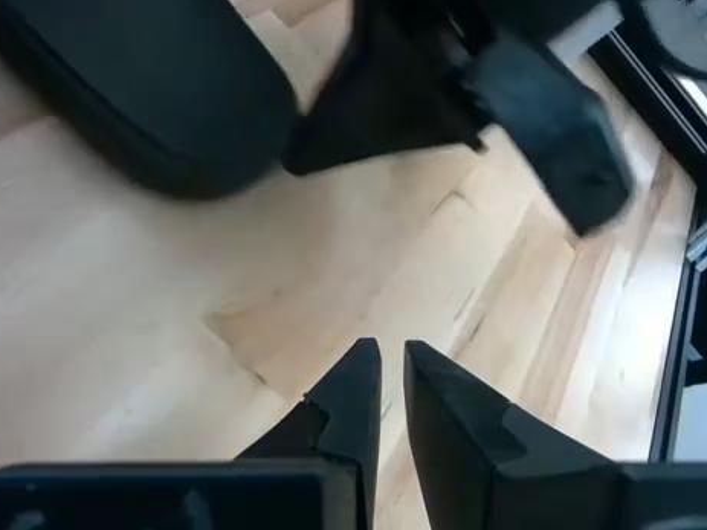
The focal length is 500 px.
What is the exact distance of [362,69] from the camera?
0.177 m

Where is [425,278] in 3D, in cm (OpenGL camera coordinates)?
(3.5, -0.7, -24.5)

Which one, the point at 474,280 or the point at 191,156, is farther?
the point at 474,280

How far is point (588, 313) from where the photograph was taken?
0.306m

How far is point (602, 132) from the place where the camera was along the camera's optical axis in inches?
5.26

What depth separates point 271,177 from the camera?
0.218m

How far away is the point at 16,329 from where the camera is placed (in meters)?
0.148

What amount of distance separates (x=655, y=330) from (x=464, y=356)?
0.600 ft

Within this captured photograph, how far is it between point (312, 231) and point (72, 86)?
0.105 metres

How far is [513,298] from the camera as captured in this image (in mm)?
275

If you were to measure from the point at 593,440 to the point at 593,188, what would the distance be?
18.0cm

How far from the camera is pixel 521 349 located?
26.3 centimetres

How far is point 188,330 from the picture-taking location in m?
0.173

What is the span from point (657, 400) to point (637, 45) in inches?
11.33

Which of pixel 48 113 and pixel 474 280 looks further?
pixel 474 280

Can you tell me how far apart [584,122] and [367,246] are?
0.386 feet

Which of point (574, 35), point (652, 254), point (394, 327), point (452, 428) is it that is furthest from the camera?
point (652, 254)

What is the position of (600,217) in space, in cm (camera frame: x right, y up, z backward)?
(7.2, 1.4, -14.4)

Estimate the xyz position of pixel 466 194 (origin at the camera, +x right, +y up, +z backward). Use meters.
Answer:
(0.066, 0.041, -0.289)

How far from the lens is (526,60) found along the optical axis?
136mm

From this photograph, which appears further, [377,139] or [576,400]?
[576,400]

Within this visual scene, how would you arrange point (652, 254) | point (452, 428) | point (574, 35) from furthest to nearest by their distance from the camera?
1. point (652, 254)
2. point (574, 35)
3. point (452, 428)

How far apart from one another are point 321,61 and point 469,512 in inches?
9.47
